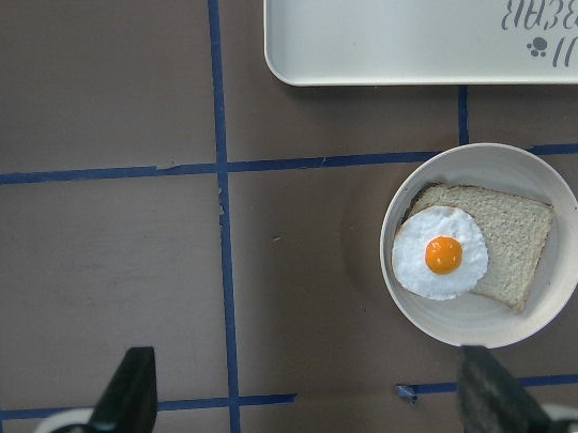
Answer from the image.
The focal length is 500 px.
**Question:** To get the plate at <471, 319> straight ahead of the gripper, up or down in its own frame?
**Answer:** Down

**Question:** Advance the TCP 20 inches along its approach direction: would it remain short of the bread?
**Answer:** No

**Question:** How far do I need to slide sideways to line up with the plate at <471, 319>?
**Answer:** Right by 7.7 inches

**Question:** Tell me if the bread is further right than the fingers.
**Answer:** Yes

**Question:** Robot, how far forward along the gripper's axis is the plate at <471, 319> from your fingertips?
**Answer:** 12.8 inches

